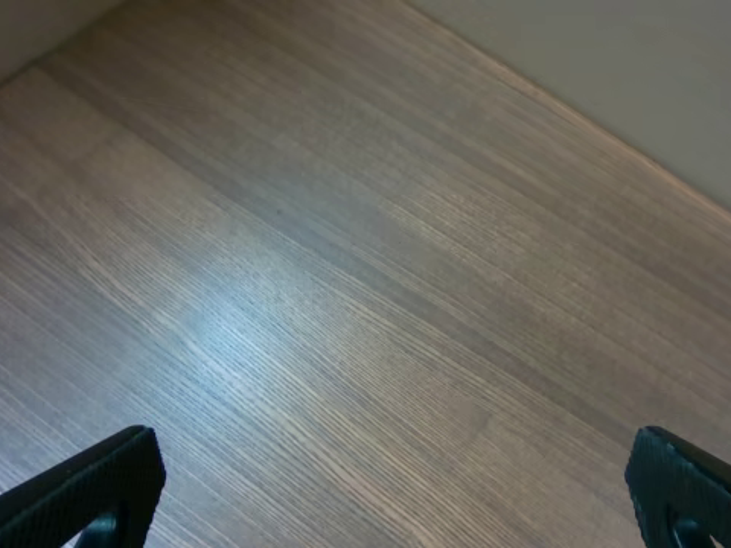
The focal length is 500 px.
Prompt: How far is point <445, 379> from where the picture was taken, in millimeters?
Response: Point <445, 379> sits about 350 mm away.

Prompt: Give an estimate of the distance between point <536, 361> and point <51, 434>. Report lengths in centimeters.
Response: They're about 33.0 cm apart.

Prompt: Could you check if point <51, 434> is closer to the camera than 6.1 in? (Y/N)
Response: N

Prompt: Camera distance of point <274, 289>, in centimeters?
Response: Point <274, 289> sits about 36.9 cm away.

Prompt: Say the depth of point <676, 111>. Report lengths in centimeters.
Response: 38.9 cm, roughly.

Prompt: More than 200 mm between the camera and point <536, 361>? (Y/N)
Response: Y

